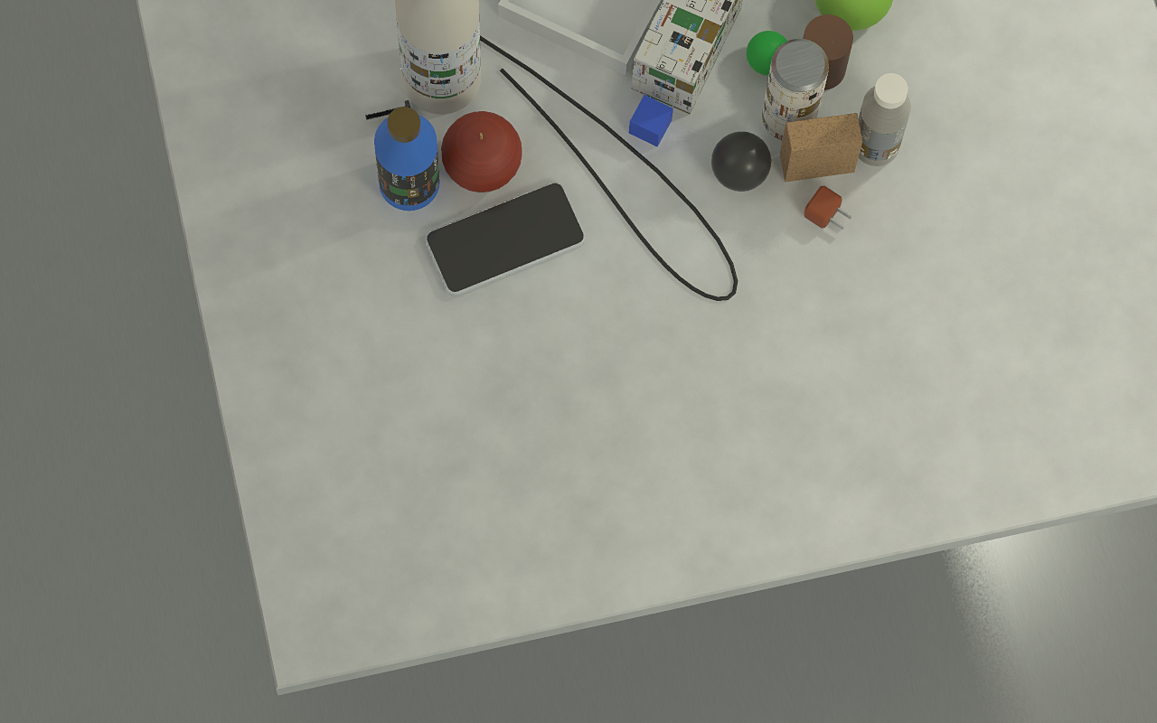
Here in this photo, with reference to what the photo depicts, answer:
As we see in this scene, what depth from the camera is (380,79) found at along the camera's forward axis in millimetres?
3230

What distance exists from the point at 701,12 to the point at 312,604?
665 mm

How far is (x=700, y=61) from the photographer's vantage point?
124.29 inches

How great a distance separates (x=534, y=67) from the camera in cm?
323.6

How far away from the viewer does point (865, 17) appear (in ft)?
10.507

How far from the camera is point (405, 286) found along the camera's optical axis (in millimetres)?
3167

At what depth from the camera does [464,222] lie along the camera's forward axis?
3.178 m

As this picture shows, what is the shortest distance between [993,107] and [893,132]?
0.489ft

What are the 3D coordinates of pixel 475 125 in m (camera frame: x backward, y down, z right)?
(-3.144, -0.221, -0.096)

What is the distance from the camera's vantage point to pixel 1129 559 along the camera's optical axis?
4010mm

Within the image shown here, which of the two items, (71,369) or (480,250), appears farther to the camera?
(71,369)

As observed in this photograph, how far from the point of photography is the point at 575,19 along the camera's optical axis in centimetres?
324.8

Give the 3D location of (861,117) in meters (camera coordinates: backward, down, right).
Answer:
(-3.137, -0.227, 0.264)

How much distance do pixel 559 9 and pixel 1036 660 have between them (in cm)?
114.5

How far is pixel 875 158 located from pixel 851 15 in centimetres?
13.8

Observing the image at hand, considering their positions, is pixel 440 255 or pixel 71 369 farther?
pixel 71 369

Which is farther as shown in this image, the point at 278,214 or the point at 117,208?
the point at 117,208

